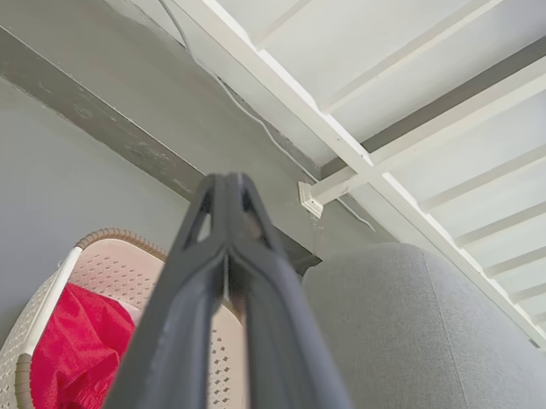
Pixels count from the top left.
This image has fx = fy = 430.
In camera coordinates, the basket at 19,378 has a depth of 0.336 m.
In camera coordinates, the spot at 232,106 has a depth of 0.982 m.
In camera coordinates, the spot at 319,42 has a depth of 1.039 m.
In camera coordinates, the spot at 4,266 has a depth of 0.486 m.
